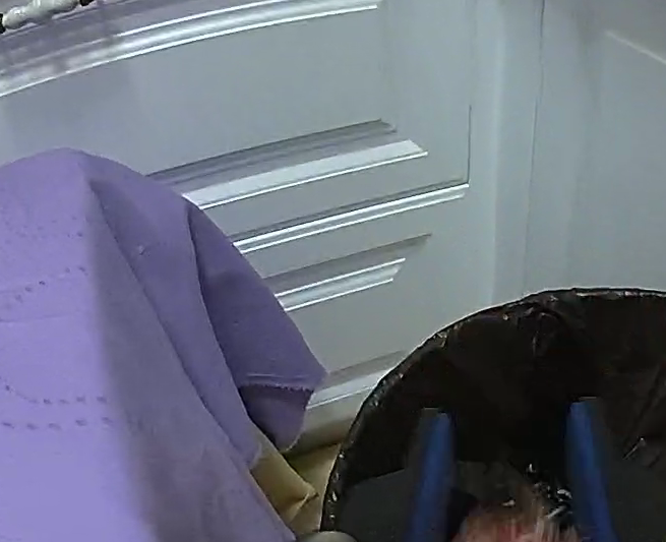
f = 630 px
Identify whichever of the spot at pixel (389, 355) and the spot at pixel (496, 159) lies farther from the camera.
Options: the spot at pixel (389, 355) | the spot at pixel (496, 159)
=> the spot at pixel (389, 355)
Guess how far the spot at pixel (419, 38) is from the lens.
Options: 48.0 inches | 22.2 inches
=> 22.2 inches
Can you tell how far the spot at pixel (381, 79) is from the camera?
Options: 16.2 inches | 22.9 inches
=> 22.9 inches
